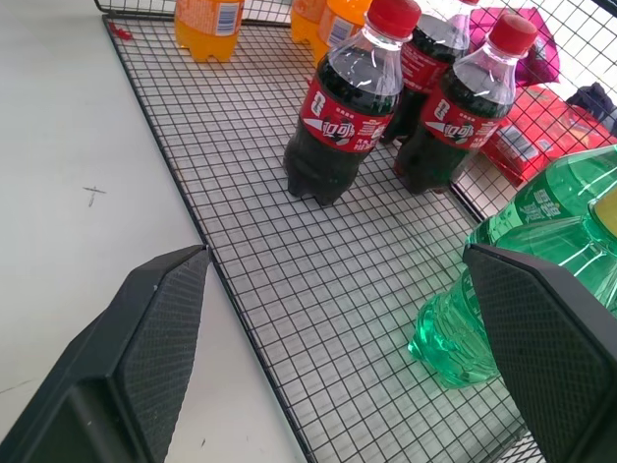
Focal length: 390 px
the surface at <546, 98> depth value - 47.8 centimeters
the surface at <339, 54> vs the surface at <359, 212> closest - The surface at <339, 54>
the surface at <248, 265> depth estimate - 26.6 centimeters
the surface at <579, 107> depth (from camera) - 50.1 centimeters
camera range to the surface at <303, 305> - 26.2 centimeters
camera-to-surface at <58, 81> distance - 31.0 centimeters
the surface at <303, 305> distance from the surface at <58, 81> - 27.0 centimeters
